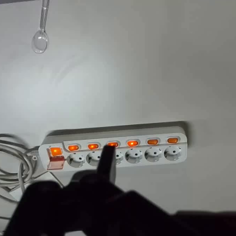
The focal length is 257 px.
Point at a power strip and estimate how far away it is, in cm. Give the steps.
Position in the image: (122, 134)
Edge pixels: (38, 153), (189, 140)
Size in the image = √((189 − 38)² + (153 − 140)²) = 152 px
Physical size ≈ 32.0 cm
Depth = focal length × physical size ÷ size in the image = 257 × 32.0 ÷ 152 = 54.1 cm
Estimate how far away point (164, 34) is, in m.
0.468
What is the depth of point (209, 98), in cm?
53.2
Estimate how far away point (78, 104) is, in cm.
53.5
